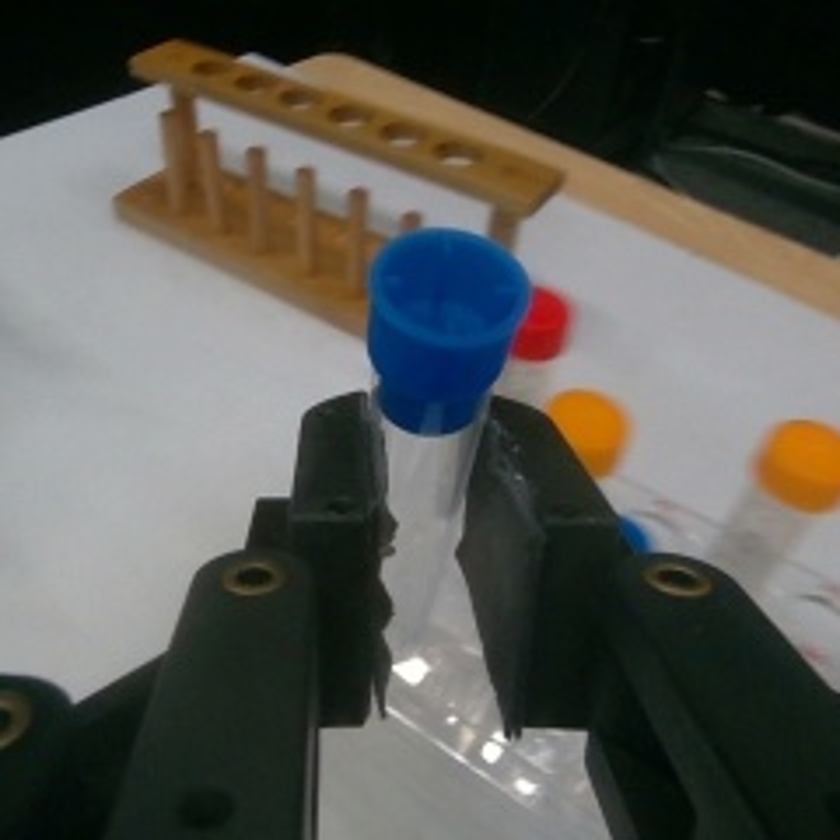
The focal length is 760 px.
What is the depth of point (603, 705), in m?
0.077
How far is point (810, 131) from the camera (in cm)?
193.6
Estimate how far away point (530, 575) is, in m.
0.077
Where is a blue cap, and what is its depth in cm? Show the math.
Pixel: (453, 288)
Edges: (368, 326), (511, 336)
Apparent span = sqrt((511 - 368)^2 + (336 - 326)^2) = 143 px
Physical span: about 1.3 cm
Depth = focal length * physical span / apparent span = 760 * 1.3 / 143 = 6.9 cm
